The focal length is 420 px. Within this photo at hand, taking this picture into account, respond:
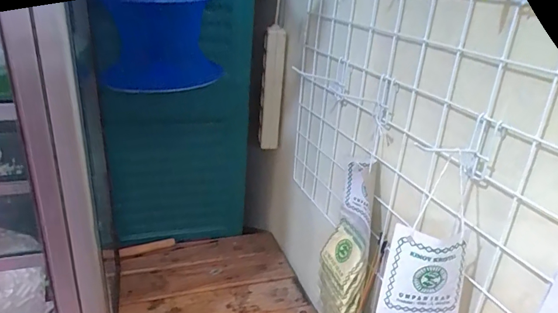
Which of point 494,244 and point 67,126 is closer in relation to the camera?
point 494,244

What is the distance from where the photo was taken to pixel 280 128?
3.412ft

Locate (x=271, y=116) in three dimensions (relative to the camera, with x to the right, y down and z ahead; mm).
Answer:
(-18, -99, 1043)

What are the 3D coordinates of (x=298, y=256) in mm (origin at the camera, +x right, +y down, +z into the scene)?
(48, 245, 1035)

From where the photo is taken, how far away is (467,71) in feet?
1.523

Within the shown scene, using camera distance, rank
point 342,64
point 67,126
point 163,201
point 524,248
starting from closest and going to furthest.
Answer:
1. point 524,248
2. point 67,126
3. point 342,64
4. point 163,201

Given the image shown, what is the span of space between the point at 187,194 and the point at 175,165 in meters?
0.081

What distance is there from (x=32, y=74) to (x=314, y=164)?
53.1 centimetres

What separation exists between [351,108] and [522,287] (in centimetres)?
35.8

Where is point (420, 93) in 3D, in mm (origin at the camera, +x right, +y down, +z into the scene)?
(181, -80, 538)

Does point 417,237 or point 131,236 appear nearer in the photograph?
point 417,237

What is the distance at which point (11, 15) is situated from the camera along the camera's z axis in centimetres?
45.1

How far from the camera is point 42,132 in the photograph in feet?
1.646

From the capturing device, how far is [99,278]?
2.107 feet

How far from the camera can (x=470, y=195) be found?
1.563 ft

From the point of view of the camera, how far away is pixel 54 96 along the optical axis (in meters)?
0.567

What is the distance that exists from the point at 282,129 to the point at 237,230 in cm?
27.7

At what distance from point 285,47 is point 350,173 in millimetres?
419

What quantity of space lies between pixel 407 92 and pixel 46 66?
1.507ft

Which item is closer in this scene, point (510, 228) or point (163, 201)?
point (510, 228)

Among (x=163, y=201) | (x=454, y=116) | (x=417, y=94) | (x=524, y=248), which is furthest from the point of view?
(x=163, y=201)

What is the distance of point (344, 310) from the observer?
0.659 metres

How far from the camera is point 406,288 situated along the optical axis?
453 mm
